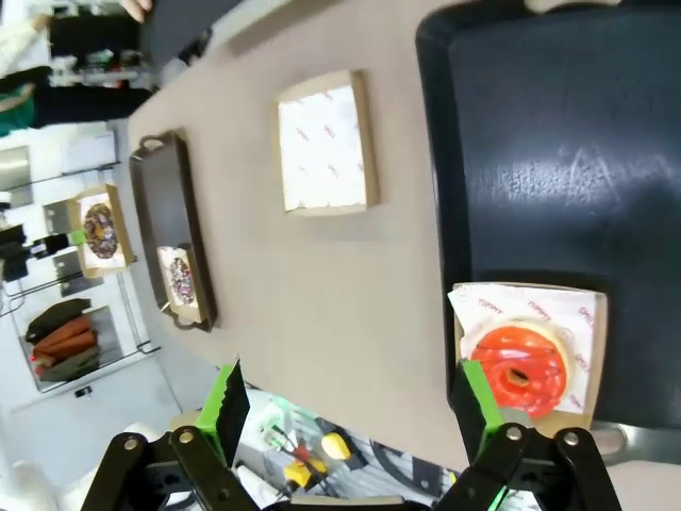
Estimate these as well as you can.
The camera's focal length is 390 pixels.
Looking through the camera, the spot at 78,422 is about 321 cm away.
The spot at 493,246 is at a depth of 32 cm.
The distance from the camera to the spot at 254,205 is 55 cm.
